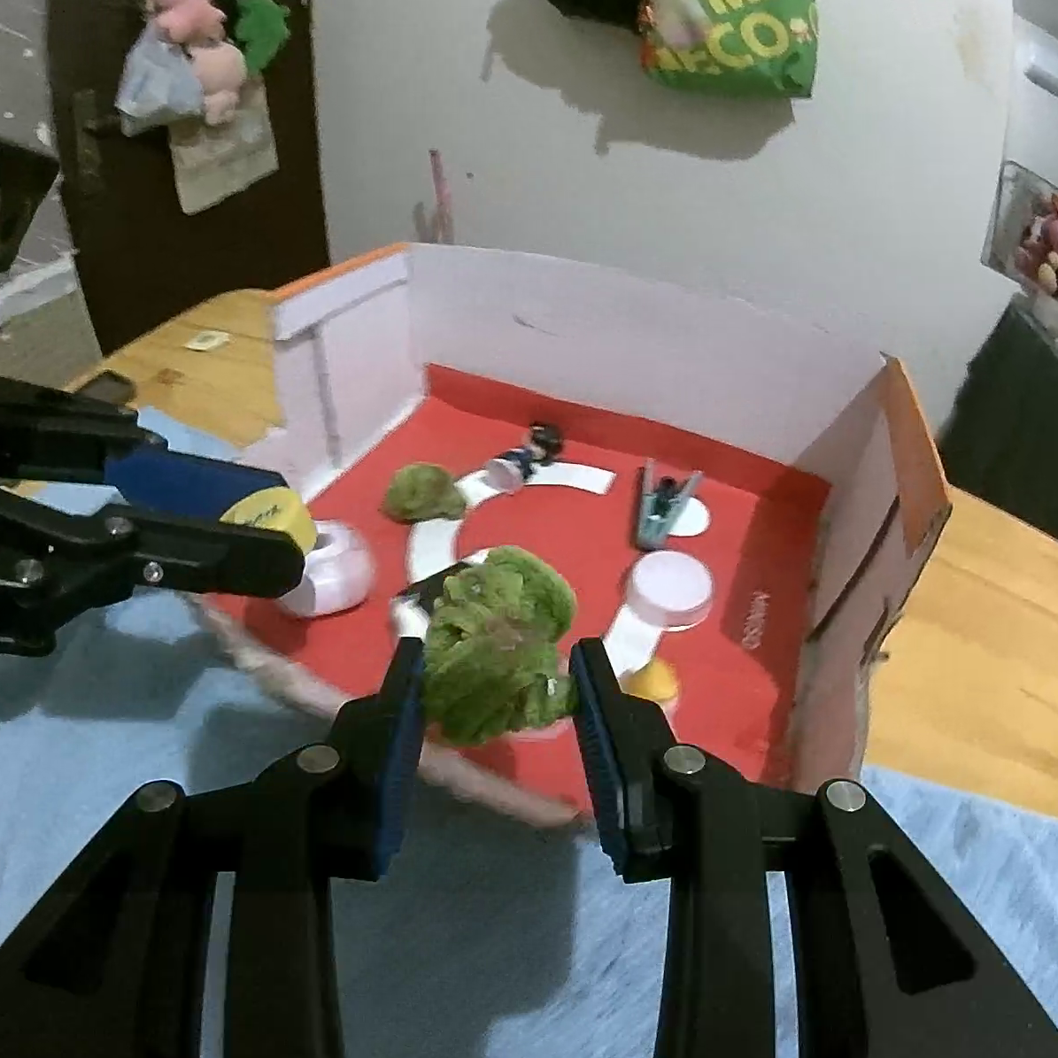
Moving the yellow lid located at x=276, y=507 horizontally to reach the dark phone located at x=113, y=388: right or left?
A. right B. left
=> B. left
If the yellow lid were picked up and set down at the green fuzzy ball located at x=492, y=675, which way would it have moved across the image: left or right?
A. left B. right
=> B. right
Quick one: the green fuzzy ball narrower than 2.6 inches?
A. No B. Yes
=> B. Yes
